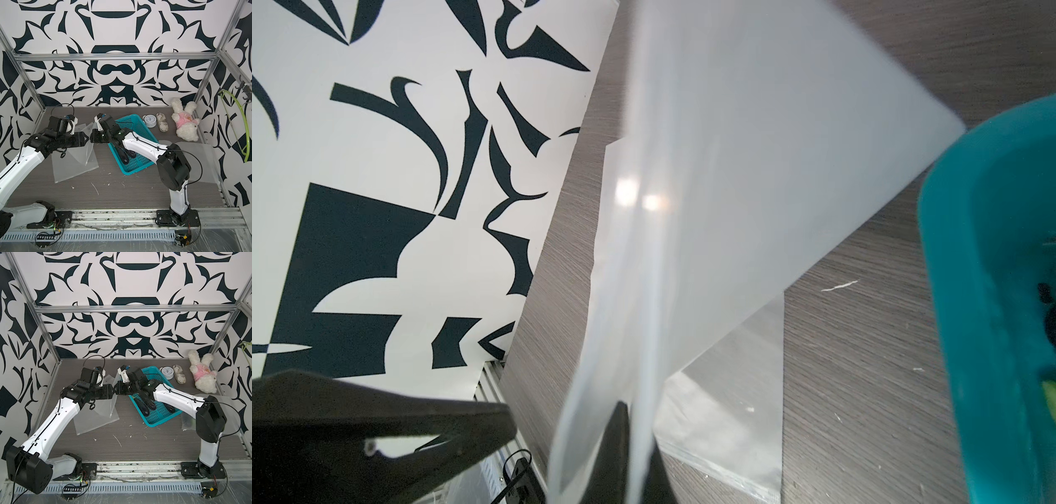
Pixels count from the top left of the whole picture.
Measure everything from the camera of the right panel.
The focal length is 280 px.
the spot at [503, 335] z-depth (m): 0.580
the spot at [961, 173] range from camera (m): 0.105
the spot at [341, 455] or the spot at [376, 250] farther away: spot at [376, 250]
